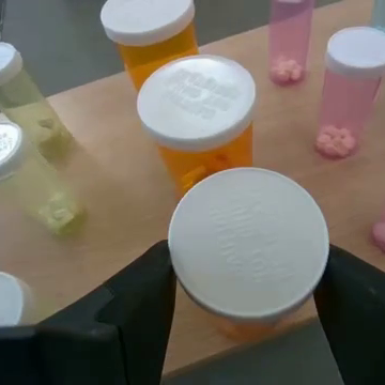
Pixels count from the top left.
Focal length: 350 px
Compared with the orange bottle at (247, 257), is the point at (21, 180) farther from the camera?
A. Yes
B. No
A.

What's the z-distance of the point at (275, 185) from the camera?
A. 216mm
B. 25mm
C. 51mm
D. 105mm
D.

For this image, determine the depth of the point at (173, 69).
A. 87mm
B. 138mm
B.

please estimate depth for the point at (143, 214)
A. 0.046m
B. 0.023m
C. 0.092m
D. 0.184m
D.

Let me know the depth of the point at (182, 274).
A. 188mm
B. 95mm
B.

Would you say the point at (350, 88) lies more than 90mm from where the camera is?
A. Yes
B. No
A.

